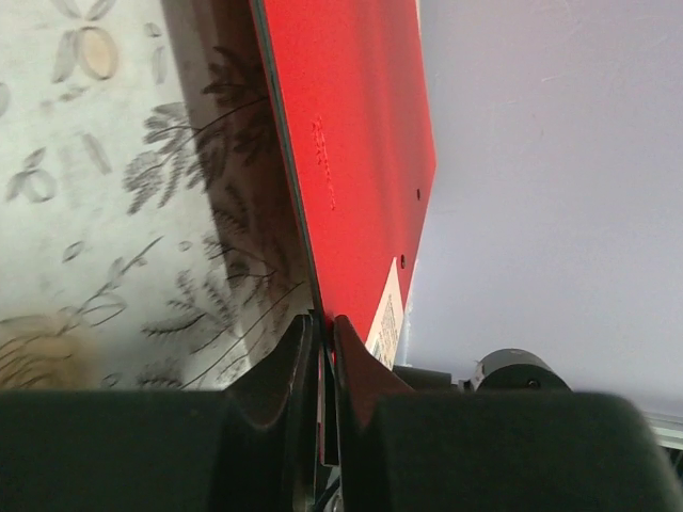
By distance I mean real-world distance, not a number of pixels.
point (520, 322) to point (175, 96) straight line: 611 mm
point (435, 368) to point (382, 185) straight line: 545 mm
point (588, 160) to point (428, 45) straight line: 222 mm
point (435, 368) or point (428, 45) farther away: Point (435, 368)
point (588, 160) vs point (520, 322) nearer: Point (588, 160)
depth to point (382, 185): 211 mm
